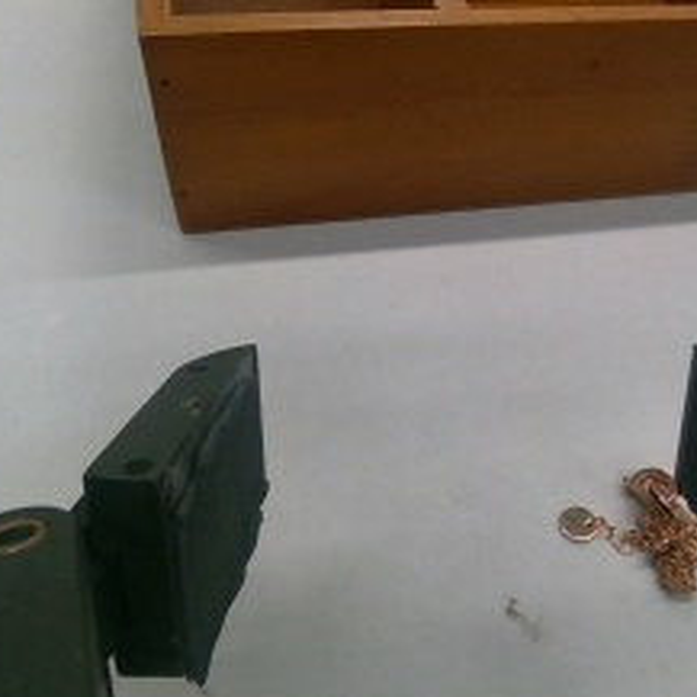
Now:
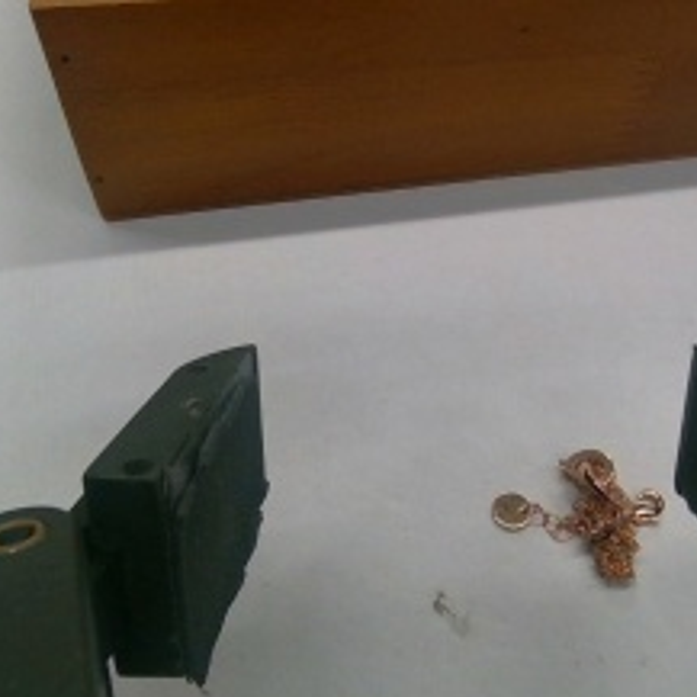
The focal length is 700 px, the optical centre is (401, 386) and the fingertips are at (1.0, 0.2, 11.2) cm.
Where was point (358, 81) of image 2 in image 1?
[434, 109]
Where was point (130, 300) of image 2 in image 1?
[209, 310]
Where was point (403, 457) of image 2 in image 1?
[473, 469]
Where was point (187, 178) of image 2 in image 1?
[266, 195]
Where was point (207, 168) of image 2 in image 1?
[285, 187]
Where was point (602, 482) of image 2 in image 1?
[667, 499]
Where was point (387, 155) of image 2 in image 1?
[455, 179]
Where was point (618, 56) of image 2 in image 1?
[679, 91]
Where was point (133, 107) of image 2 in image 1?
[223, 128]
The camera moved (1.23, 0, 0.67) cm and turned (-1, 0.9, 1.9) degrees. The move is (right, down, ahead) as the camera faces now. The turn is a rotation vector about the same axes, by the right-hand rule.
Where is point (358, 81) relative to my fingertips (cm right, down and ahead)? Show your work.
Match in image 1: (434, 109)
Lens distortion: small
Corrected for the turn = (434, 109) rotated by (1, -0.9, -1.9) degrees = (414, 94)
Shift in x = 414 − 358 = 56 px
Pixels from centre = 414 − 401 = 13 px
Depth = (focal length × move right − pixels from centre × move ahead) ÷ shift = (700 × 1.23 − 13 × 0.67) ÷ 56 = (861 − 8.71) ÷ 56 = 852.29 ÷ 56 = 15.2 cm
Right of the camera = (x − centre x) × depth ÷ focal length = (358 − 401) × 15.2 ÷ 700 = -0.9 cm
Down from the camera = (y − centre y) × depth ÷ focal length = (81 − 386) × 15.2 ÷ 700 = -6.6 cm
Offset = (right, down, depth) − fingertips = (-0.9, -6.6, 15.2) − (1.0, 0.2, 11.2) = (-1.9, -6.8, 4.0) cm
Between the fingers? no
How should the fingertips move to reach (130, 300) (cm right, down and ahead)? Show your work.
Match in image 1: (209, 310)
Lens distortion: small
Corrected for the turn = (209, 310) rotated by (1, -0.9, -1.9) degrees = (194, 304)
Shift in x = 194 − 130 = 64 px
Pixels from centre = 194 − 401 = -207 px
Depth = (focal length × move right − pixels from centre × move ahead) ÷ shift = (700 × 1.23 − (-207) × 0.67) ÷ 64 = (861 − (-138.69)) ÷ 64 = 999.69 ÷ 64 = 15.6 cm
Right of the camera = (x − centre x) × depth ÷ focal length = (130 − 401) × 15.6 ÷ 700 = -6.0 cm
Down from the camera = (y − centre y) × depth ÷ focal length = (300 − 386) × 15.6 ÷ 700 = -1.9 cm
Offset = (right, down, depth) − fingertips = (-6.0, -1.9, 15.6) − (1.0, 0.2, 11.2) = (-7.0, -2.1, 4.4) cm
Between the fingers? no
